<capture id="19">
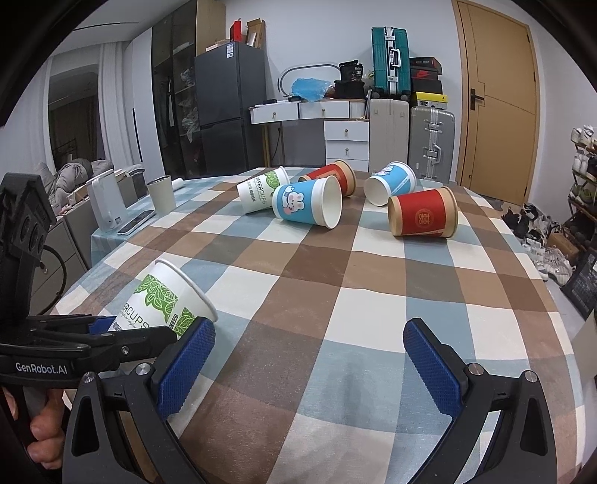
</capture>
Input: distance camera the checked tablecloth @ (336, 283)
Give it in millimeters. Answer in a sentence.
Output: The depth is 230 mm.
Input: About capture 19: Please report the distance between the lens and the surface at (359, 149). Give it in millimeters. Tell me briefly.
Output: Around 1550 mm.
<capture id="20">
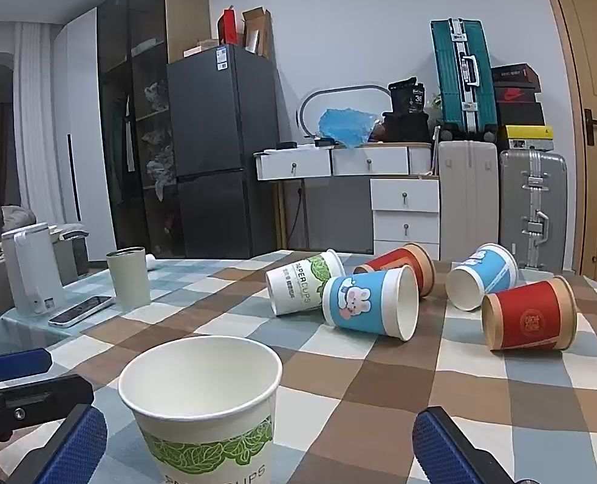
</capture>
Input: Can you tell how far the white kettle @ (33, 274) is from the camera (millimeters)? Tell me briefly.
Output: Looks like 768 mm.
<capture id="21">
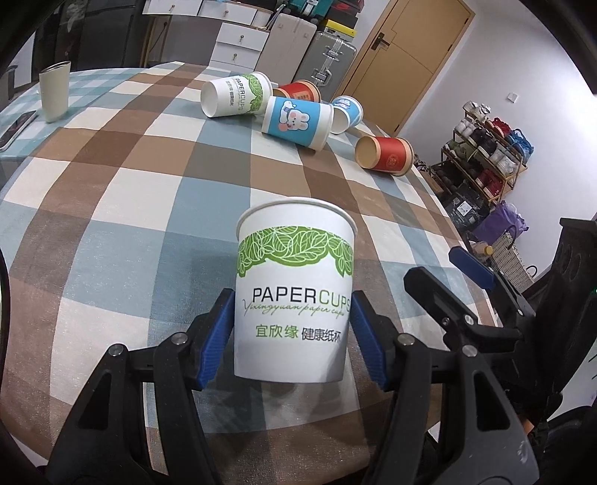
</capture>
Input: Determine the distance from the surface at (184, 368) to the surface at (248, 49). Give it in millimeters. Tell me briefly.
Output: Around 1803 mm, point to point.
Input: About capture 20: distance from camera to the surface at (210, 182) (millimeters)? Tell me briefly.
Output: Somewhere near 2383 mm.
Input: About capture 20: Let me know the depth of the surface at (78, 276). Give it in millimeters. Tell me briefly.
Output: Looks like 1265 mm.
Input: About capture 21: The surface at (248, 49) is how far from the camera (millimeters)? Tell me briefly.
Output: 1211 mm, roughly.
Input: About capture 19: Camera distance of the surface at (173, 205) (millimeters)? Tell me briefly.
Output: Roughly 658 mm.
